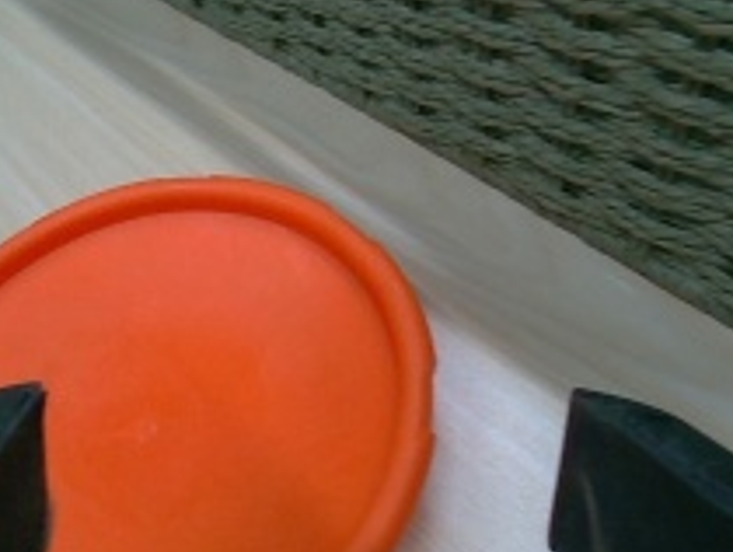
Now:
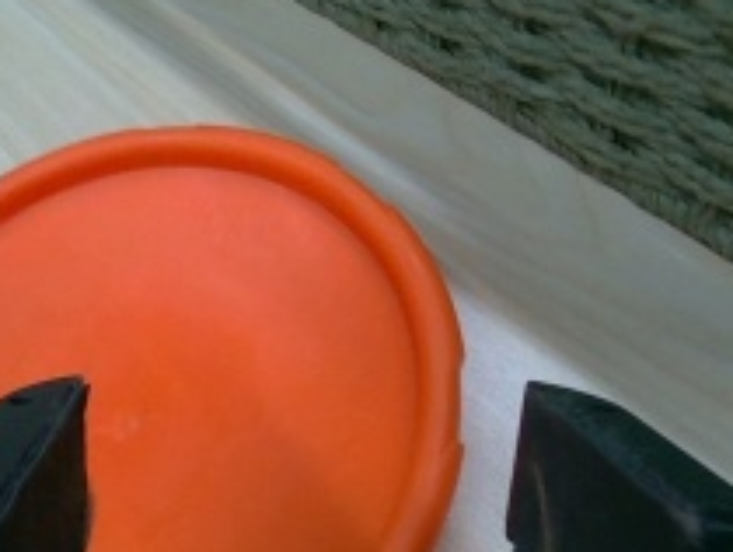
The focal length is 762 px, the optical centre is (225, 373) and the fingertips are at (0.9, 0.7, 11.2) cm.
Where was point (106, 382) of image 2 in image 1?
[127, 393]
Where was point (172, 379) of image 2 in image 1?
[186, 390]
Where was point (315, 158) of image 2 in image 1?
[312, 203]
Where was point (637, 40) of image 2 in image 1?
[575, 106]
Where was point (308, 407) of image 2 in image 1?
[303, 410]
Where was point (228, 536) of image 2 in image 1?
[232, 519]
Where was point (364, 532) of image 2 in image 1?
[348, 513]
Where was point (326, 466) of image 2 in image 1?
[316, 460]
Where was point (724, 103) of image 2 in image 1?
[646, 156]
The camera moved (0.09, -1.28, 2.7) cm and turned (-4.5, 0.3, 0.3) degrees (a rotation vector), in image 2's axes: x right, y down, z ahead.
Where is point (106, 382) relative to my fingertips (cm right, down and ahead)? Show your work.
Same point in image 1: (127, 393)
Lens distortion: small
Without the rotation = (127, 393) rotated by (4.5, -0.3, -0.3) degrees = (123, 334)
Disparity in y = 334 − 382 = -48 px
Pixels from centre = 334 − 373 = -39 px
Depth = (focal length × move down − pixels from centre × move ahead) ÷ disparity = (762 × (-1.28) − (-39) × 2.7) ÷ (-48) = (-975.36 − (-105.3)) ÷ (-48) = -870.06 ÷ (-48) = 18.1 cm
Right of the camera = (x − centre x) × depth ÷ focal length = (106 − 225) × 18.1 ÷ 762 = -2.8 cm
Down from the camera = (y − centre y) × depth ÷ focal length = (382 − 373) × 18.1 ÷ 762 = 0.2 cm
From the fingertips = (right, down, depth) − fingertips = (-2.8, 0.2, 18.1) − (0.9, 0.7, 11.2) = (-3.7, -0.5, 6.9) cm
Would closing now pinch that exact spot? no
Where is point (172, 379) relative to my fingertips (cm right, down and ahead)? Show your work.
Same point in image 1: (186, 390)
Lens distortion: small
Without the rotation = (186, 390) rotated by (4.5, -0.3, -0.3) degrees = (182, 330)
Disparity in y = 330 − 379 = -49 px
Pixels from centre = 330 − 373 = -43 px
Depth = (focal length × move down − pixels from centre × move ahead) ÷ disparity = (762 × (-1.28) − (-43) × 2.7) ÷ (-49) = (-975.36 − (-116.1)) ÷ (-49) = -859.26 ÷ (-49) = 17.5 cm
Right of the camera = (x − centre x) × depth ÷ focal length = (172 − 225) × 17.5 ÷ 762 = -1.2 cm
Down from the camera = (y − centre y) × depth ÷ focal length = (379 − 373) × 17.5 ÷ 762 = 0.1 cm
From the fingertips = (right, down, depth) − fingertips = (-1.2, 0.1, 17.5) − (0.9, 0.7, 11.2) = (-2.1, -0.6, 6.3) cm
Would closing now pinch that exact spot? no
